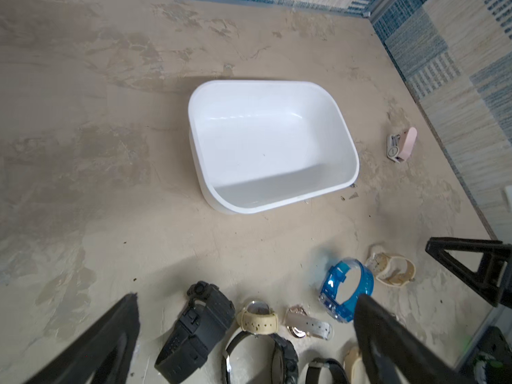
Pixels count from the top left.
(1) Considering only vertical motion in the image, which direction moves the gripper away from the blue watch seen at (341, 310)?
Solution: up
(2) Which is it for the tan watch seen at (257, 319) to reach the white storage box seen at (273, 149): farther from the camera, or closer to it?
Solution: farther
(3) The black watch seen at (203, 323) needs to end up where the white storage box seen at (273, 149) is; how far left/right, up/down and forward/back should it go by the camera's axes? Give it in millimetres.
Solution: right: 79 mm, up: 156 mm, forward: 168 mm
